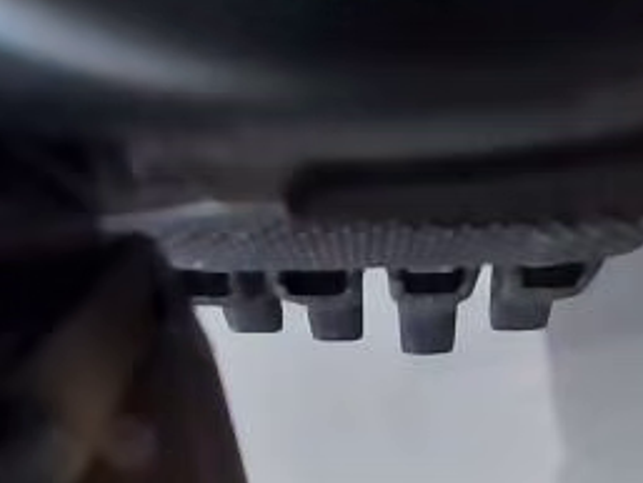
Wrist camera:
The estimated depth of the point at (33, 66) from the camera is 52 mm.
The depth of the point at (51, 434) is 50 mm.
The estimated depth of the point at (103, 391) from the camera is 54 mm.
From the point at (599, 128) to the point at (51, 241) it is 40 mm.
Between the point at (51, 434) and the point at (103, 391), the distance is 5 mm.
